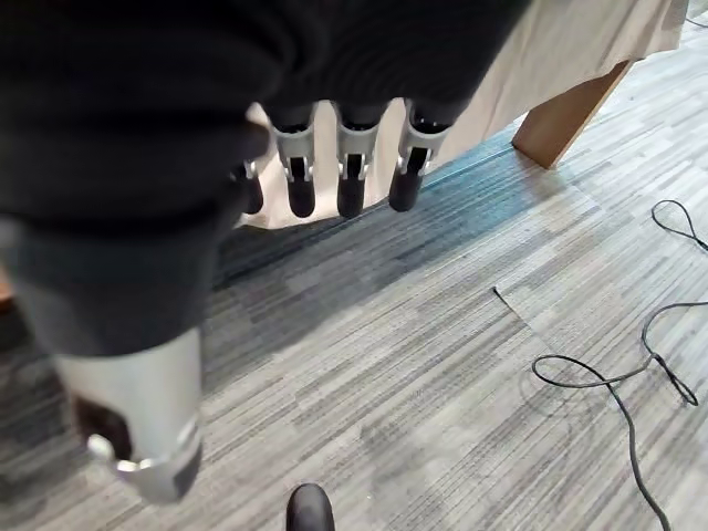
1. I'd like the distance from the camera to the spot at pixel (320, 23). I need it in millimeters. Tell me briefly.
The spot at pixel (320, 23) sits 61mm from the camera.
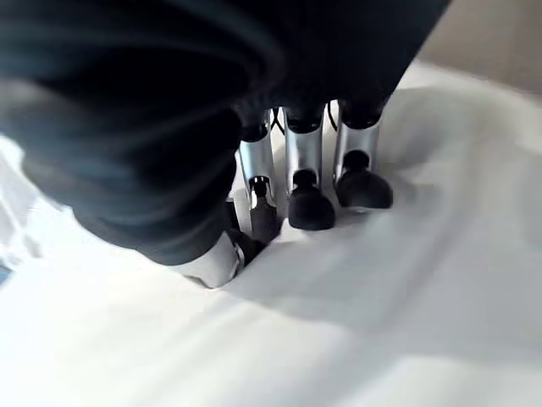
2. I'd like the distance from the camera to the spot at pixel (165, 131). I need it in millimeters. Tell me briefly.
The spot at pixel (165, 131) sits 86mm from the camera.
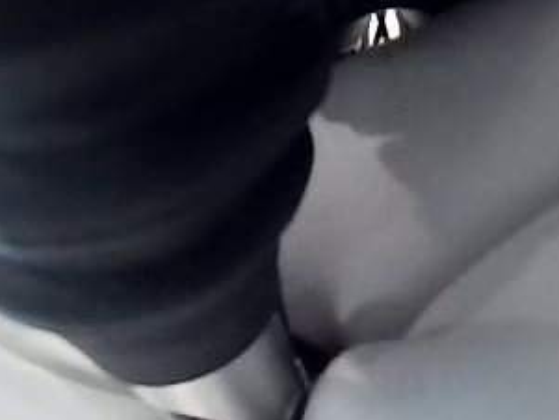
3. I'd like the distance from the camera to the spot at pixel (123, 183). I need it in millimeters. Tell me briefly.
The spot at pixel (123, 183) sits 83mm from the camera.
